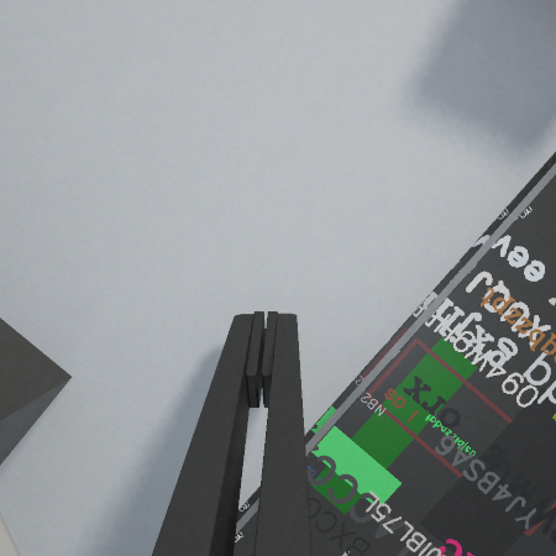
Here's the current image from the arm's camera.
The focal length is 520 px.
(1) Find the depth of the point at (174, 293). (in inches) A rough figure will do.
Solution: 5 in
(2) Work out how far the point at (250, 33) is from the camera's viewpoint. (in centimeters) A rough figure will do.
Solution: 12 cm
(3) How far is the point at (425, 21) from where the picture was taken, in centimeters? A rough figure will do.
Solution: 12 cm
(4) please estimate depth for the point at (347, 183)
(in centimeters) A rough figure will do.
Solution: 12 cm
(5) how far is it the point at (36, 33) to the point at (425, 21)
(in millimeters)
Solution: 91 mm
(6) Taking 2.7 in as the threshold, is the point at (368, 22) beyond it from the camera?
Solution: yes
